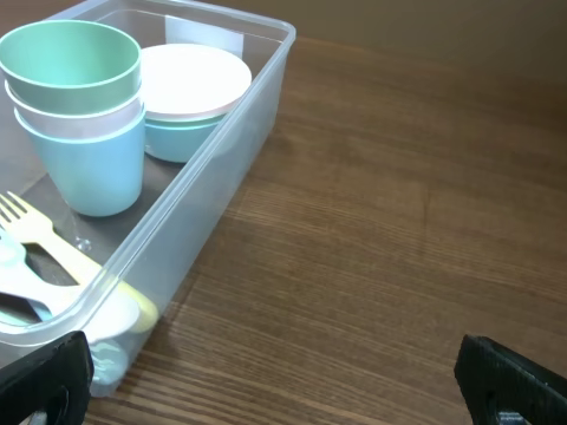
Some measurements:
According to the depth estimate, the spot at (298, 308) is 260 millimeters from the camera.
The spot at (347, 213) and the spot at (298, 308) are 103 millimeters apart.
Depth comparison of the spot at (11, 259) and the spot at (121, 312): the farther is the spot at (11, 259).
